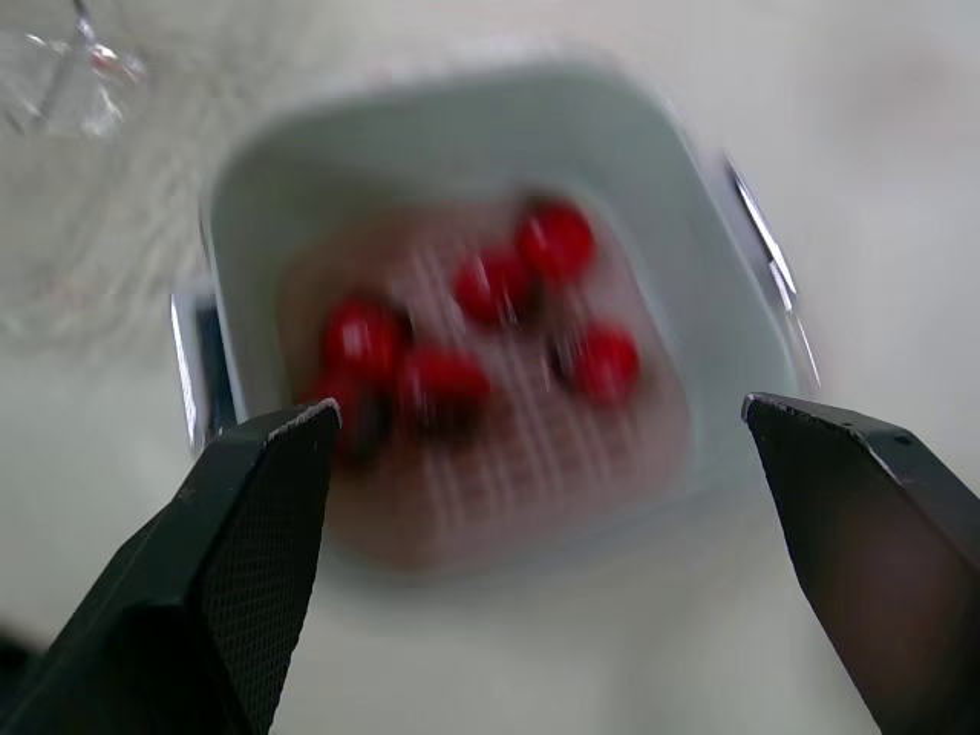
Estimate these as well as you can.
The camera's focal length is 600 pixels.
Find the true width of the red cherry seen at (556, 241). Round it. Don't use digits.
three centimetres

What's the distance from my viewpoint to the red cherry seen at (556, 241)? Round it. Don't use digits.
twenty centimetres

